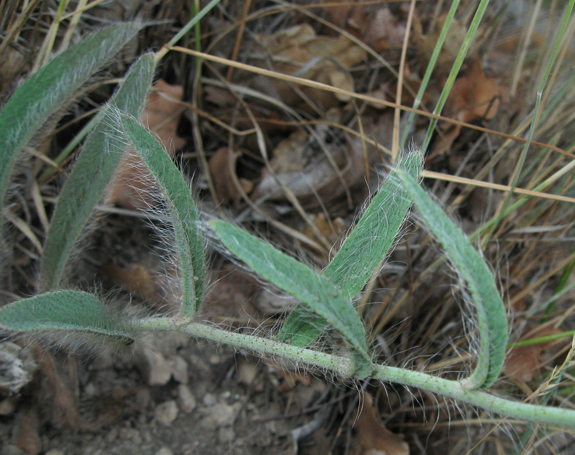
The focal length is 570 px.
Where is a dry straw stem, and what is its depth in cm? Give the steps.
Position in the image: (360, 97)
Edge pixels: (173, 49), (573, 155)
Size in pixels = √((573 - 173)² + (155 - 49)²) = 414 px
Real size ≈ 8.0 cm
Distance = focal length × real size / size in pixels = 570 × 8.0 / 414 = 11.0 cm
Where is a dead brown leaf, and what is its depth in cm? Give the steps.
Position in the image: (165, 132)
Edge pixels: (124, 206), (175, 86)
Size in pixels = √((175 - 124)² + (206 - 86)²) = 130 px
Real size ≈ 2.9 cm
Distance = focal length × real size / size in pixels = 570 × 2.9 / 130 = 12.7 cm
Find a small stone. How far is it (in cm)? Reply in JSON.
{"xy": [153, 367], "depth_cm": 11.4}
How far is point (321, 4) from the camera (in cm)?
13.8
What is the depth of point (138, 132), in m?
0.08
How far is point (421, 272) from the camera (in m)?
0.12
